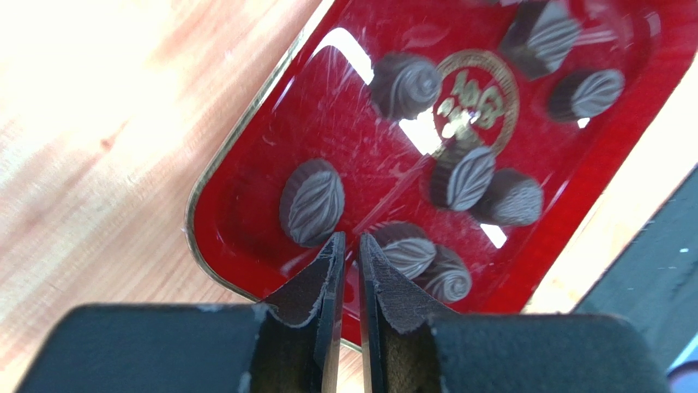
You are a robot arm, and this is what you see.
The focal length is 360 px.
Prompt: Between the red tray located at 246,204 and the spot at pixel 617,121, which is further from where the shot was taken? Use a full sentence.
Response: Of the pair the spot at pixel 617,121 and the red tray located at 246,204, the one farther out is the spot at pixel 617,121.

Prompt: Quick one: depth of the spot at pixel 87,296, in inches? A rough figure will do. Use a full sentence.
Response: The spot at pixel 87,296 sits 5 inches from the camera.

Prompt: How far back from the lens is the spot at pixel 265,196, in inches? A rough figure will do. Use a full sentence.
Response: From where the picture was taken, the spot at pixel 265,196 is about 6 inches away.

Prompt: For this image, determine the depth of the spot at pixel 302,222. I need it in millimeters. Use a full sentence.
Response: The distance between the lens and the spot at pixel 302,222 is 143 millimeters.

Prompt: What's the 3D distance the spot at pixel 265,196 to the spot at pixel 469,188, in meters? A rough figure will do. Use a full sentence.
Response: The estimated distance from the spot at pixel 469,188 to the spot at pixel 265,196 is 0.09 meters.

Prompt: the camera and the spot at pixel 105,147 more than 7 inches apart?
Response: Nope.

